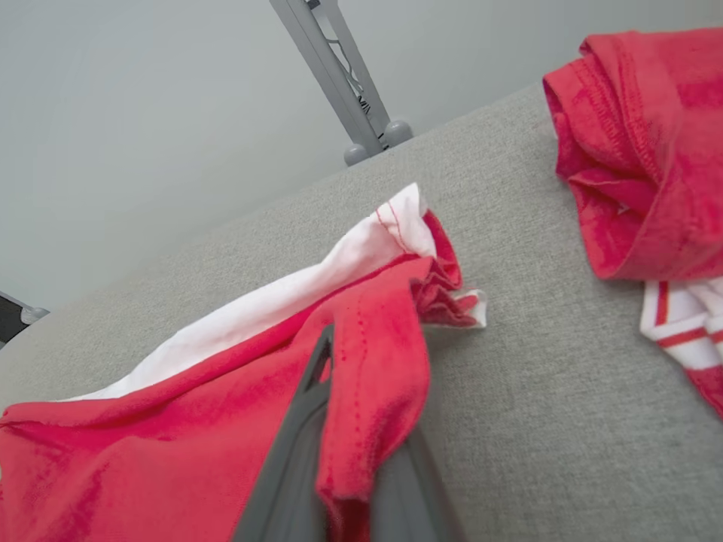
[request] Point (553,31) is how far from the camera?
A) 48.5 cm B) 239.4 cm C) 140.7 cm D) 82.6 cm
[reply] A) 48.5 cm
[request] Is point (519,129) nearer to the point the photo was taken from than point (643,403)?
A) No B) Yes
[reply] A) No
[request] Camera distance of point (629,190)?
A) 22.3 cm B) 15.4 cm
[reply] B) 15.4 cm
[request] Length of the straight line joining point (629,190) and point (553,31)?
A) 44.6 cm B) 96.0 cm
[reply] A) 44.6 cm
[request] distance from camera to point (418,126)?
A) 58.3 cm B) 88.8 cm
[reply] A) 58.3 cm
